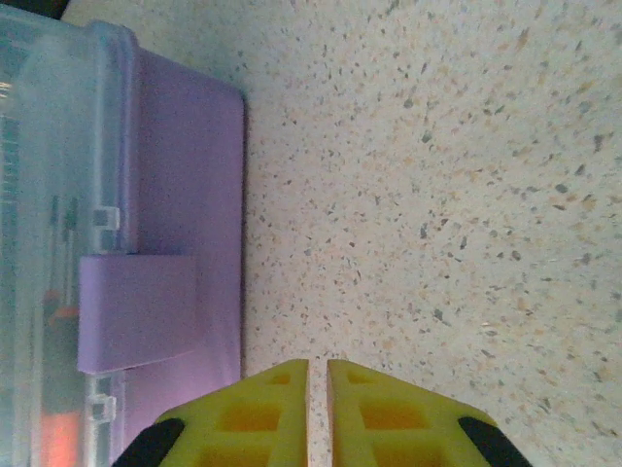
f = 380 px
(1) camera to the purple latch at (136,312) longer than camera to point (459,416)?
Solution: Yes
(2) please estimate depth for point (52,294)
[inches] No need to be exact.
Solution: 6 inches
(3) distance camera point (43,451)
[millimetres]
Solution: 144 millimetres
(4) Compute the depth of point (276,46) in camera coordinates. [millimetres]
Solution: 211 millimetres
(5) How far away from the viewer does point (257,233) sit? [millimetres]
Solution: 217 millimetres
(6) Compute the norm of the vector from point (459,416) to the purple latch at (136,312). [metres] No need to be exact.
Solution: 0.13 metres
